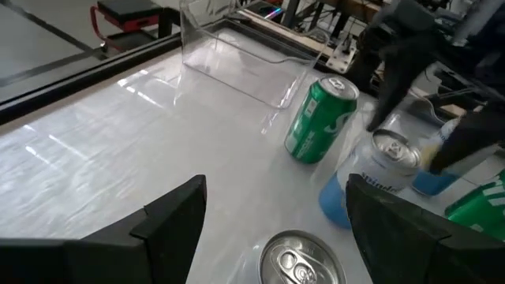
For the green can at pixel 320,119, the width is 6.1 centimeters.
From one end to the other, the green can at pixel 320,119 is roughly 13.0 centimeters.
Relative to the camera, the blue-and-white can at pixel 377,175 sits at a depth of 25.3 centimeters.
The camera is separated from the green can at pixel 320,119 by 32.8 centimeters.
